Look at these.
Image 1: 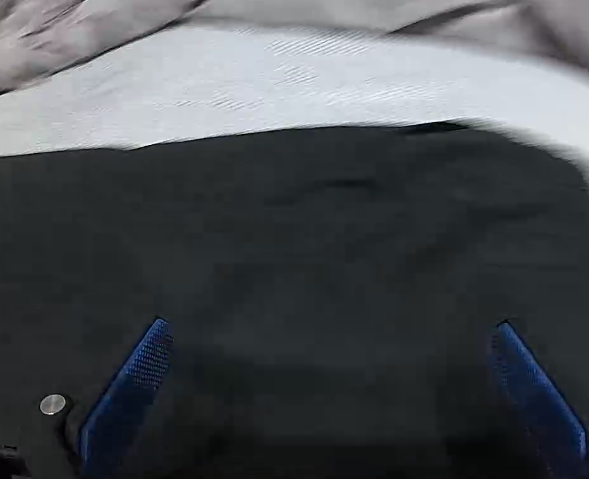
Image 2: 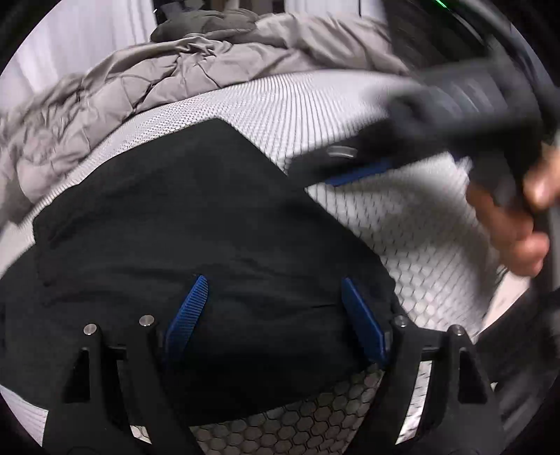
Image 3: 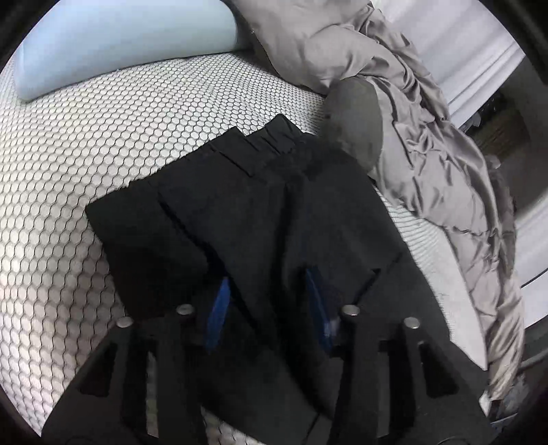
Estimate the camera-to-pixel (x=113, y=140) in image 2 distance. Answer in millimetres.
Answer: 367 millimetres
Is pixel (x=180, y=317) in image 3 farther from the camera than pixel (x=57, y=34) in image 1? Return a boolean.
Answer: false
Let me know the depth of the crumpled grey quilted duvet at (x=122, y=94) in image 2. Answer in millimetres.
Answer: 394 millimetres
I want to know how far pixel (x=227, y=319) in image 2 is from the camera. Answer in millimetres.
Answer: 123 millimetres
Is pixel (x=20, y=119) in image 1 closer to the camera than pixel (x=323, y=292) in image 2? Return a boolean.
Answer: false
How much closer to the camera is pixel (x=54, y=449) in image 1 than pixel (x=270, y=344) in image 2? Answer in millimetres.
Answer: 57 millimetres
